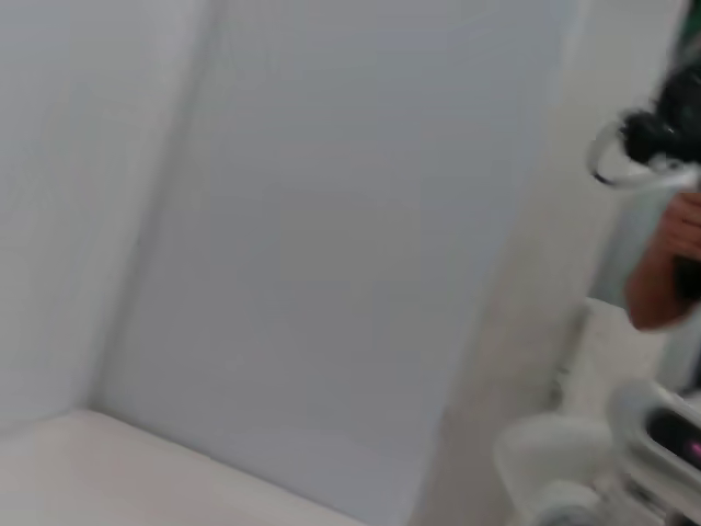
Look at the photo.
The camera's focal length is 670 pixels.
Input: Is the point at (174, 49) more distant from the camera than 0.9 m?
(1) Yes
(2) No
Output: (2)
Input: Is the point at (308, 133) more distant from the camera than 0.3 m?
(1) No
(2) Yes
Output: (2)
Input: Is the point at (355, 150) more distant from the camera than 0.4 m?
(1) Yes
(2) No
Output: (1)
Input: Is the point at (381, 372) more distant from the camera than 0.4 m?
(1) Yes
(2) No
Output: (1)
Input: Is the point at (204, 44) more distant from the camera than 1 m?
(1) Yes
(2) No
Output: (2)
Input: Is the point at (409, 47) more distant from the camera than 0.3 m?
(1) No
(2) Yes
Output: (2)
